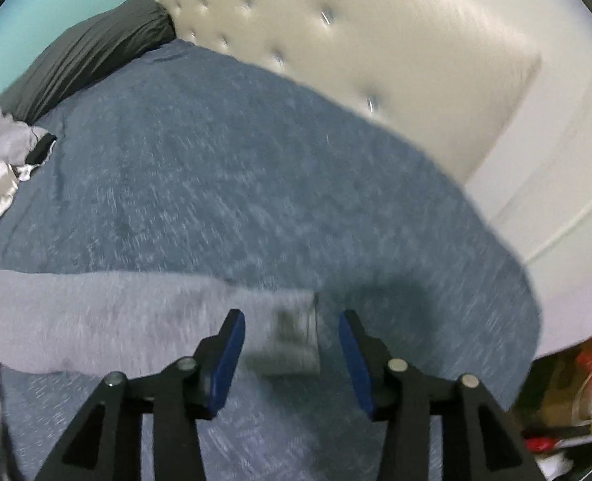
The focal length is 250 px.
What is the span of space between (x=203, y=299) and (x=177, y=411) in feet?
0.47

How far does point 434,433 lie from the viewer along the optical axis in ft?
0.51

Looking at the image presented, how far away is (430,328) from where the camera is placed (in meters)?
0.20

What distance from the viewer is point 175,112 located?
0.34 metres

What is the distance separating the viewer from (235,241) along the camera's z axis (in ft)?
0.71

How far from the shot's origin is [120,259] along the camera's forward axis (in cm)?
21.2

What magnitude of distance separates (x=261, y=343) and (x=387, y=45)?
0.31 meters

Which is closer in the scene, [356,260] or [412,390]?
[412,390]

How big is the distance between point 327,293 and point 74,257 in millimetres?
285

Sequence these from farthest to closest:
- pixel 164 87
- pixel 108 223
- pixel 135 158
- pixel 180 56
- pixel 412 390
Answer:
pixel 180 56 → pixel 164 87 → pixel 135 158 → pixel 108 223 → pixel 412 390

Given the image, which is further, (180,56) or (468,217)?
(180,56)

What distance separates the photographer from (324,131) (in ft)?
0.94

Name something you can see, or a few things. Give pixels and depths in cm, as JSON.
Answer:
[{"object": "sleeve cuff", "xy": [293, 340], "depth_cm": 18.5}]

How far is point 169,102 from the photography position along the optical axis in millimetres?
354

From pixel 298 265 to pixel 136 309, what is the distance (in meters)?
0.15

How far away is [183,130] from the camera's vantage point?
0.31m

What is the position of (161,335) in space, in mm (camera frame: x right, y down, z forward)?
(-112, 78, 179)

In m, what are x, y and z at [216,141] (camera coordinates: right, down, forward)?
(-0.098, -0.123, 0.287)
